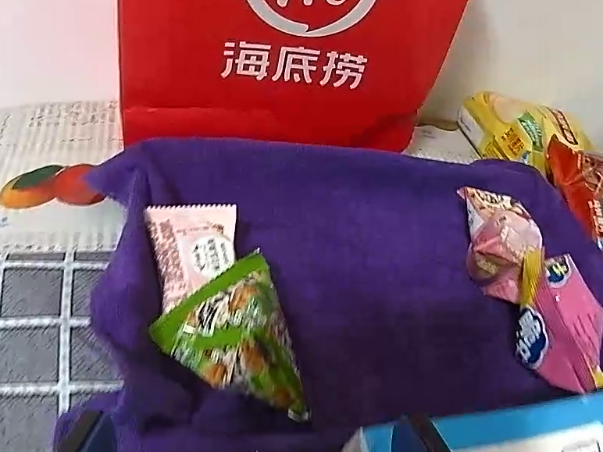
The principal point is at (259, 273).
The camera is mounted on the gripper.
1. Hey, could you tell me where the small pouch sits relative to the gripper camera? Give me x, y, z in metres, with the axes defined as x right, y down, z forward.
[0.150, -0.034, 0.262]
